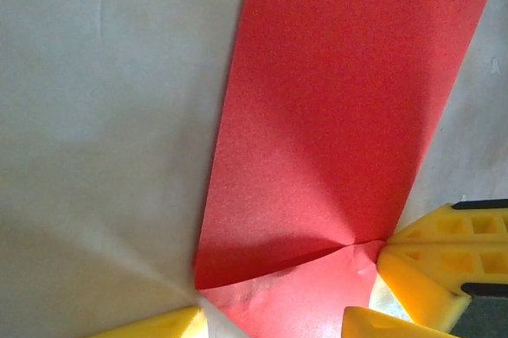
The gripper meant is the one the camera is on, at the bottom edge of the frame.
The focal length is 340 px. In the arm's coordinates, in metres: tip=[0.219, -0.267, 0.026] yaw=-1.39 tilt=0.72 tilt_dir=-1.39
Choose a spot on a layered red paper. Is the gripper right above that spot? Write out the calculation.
Layered red paper: pixel (343, 74)
Going straight down, the gripper lands at: (247, 298)
Offset right in the picture ~ 0.034 m
Offset up in the picture ~ 0.062 m
Picture right, in the arm's axes = (cos(yaw), sin(yaw)) = (cos(-1.39), sin(-1.39)) = (0.180, -0.984)
Picture up, in the arm's axes = (-sin(yaw), cos(yaw)) = (0.984, 0.180)
Move = offset right * picture right + offset up * picture up = 0.034 * (0.180, -0.984) + 0.062 * (0.984, 0.180) = (0.067, -0.022) m
New position = tip + move = (0.219, -0.267) + (0.067, -0.022) = (0.286, -0.289) m
Distance to move = sqrt(0.067**2 + (-0.022)**2) = 0.071 m
Lined up (within 0.02 m)? 0.071 >= 0.02, so no
